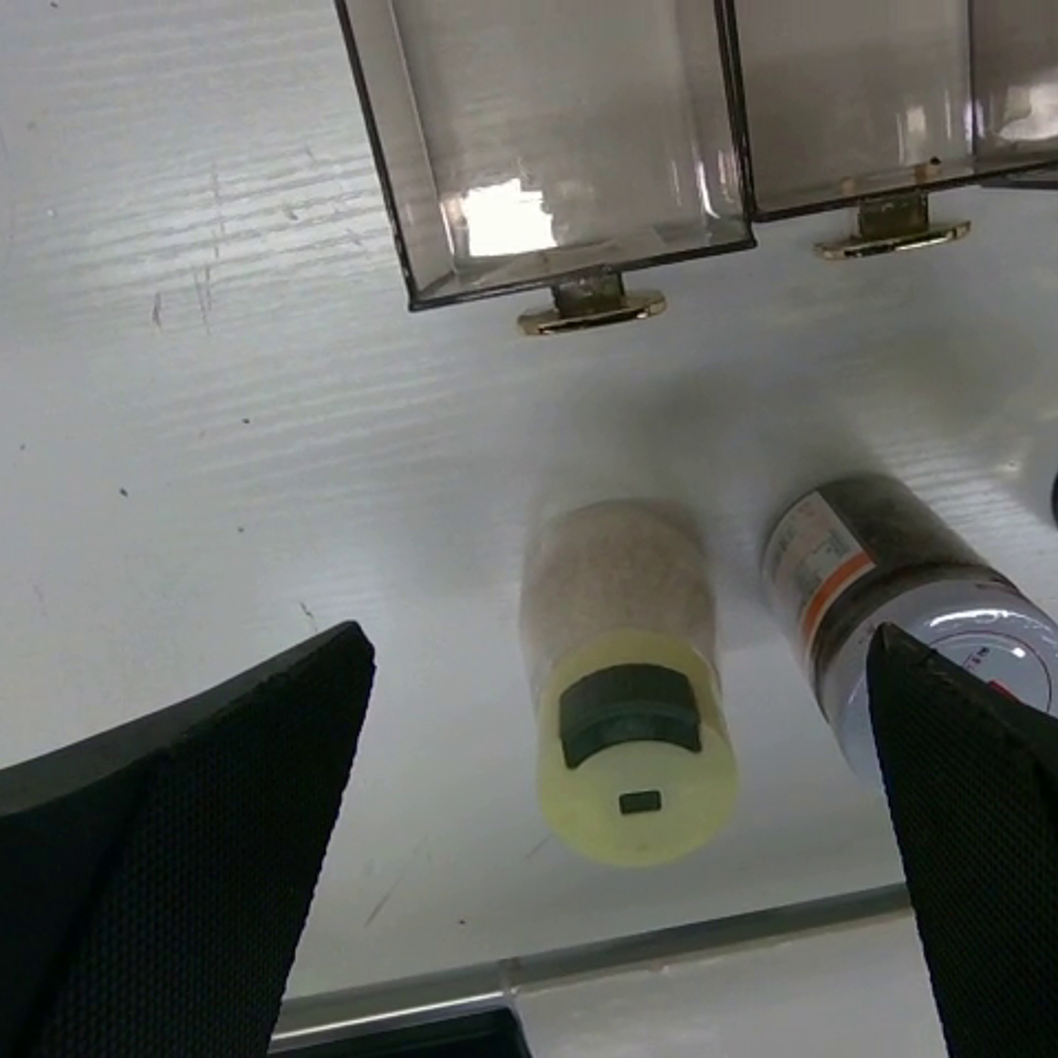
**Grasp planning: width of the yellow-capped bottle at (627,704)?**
4.5 cm

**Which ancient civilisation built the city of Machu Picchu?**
The Inca.

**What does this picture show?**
A gripper's two black fingers reach over a pale surface holding two small capped containers, with see-through smoky plastic compartments with gold-coloured handles nearby.

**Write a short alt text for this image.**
Black gripper fingers above small containers on a pale, wood-grained surface.

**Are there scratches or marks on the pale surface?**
Yes, several small ones.

